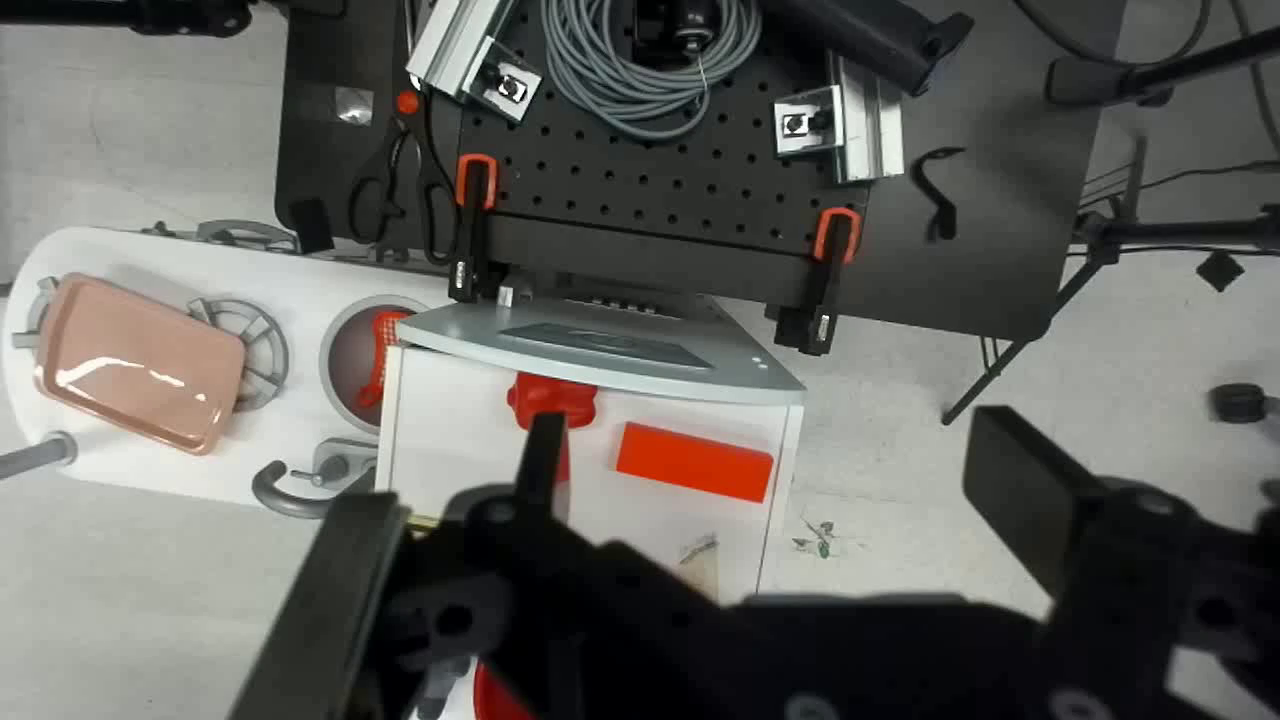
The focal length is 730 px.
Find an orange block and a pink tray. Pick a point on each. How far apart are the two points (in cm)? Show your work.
Orange block: at (696, 462), depth ~ 43.8 cm
Pink tray: at (140, 366), depth ~ 81.5 cm
Gap across the image ~ 59.0 cm
Depth gap = 81.5 - 43.8 = 37.7 cm
Distance = sqrt(gap across the image**2 + depth gap**2) = sqrt(59.0**2 + 37.7**2) = 70.0 cm
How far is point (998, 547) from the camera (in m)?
1.32
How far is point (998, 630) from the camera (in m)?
0.09
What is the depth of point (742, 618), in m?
0.09
